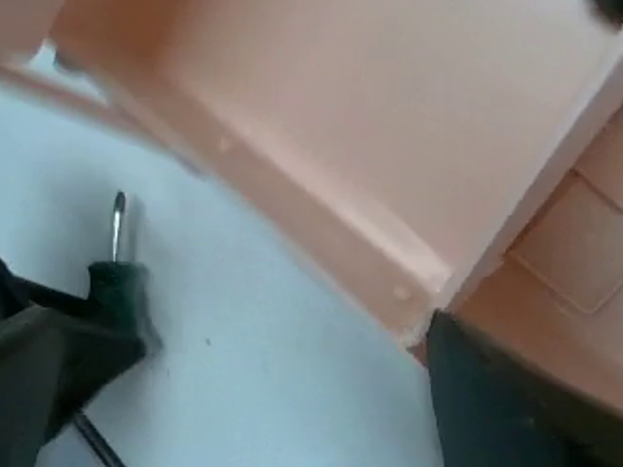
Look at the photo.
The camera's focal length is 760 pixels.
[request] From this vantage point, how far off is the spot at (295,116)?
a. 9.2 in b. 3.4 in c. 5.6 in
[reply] a
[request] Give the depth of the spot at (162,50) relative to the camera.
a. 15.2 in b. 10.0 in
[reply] b
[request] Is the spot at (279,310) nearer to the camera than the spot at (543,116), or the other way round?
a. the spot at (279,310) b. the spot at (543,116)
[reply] b
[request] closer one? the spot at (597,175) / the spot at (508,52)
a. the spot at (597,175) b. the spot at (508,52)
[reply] b
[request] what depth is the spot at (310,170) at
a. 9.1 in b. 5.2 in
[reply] a
